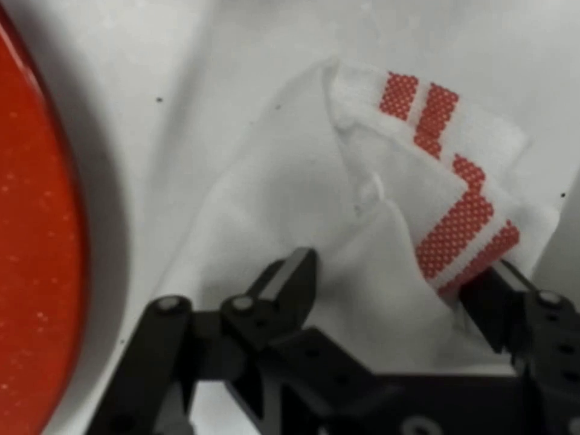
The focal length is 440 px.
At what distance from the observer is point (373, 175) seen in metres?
0.144

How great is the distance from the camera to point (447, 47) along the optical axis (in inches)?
5.93

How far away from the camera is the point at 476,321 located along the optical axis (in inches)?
5.83

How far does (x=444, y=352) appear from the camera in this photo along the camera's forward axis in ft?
0.488

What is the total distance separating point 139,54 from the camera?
145 mm

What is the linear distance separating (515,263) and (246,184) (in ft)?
0.324

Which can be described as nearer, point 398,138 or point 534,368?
point 534,368

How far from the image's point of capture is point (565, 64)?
6.07 inches

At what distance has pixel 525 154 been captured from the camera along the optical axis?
0.163 m

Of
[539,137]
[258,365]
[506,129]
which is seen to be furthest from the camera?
[539,137]

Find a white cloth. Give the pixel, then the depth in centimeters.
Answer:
[299, 193], 14.7 centimeters

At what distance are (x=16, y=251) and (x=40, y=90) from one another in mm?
51

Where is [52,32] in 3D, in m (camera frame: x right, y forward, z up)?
(-0.075, 0.142, 0.059)

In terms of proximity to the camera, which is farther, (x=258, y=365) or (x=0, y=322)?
(x=0, y=322)

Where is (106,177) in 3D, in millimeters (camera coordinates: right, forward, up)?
(-64, 156, 14)

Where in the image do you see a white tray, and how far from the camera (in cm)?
(565, 60), 15.4 cm

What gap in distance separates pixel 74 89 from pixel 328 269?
103 millimetres

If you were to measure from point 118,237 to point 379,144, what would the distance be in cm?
9.8

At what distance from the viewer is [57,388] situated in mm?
146
